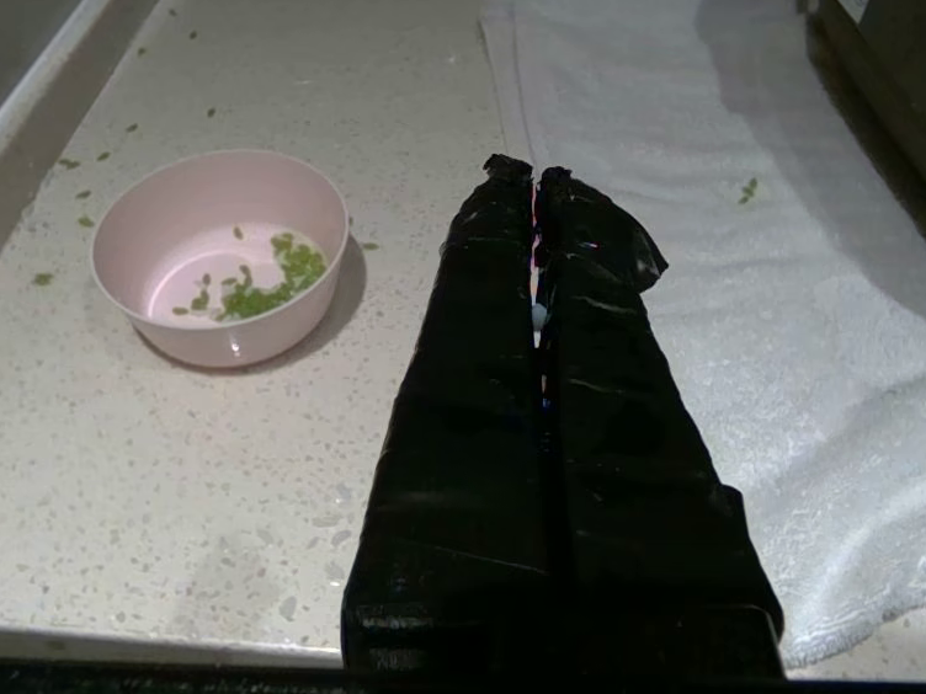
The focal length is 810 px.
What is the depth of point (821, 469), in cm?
33.8
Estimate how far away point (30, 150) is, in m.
0.45
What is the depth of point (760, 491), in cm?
33.3
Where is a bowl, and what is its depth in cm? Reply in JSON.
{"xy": [193, 224], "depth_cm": 42.3}
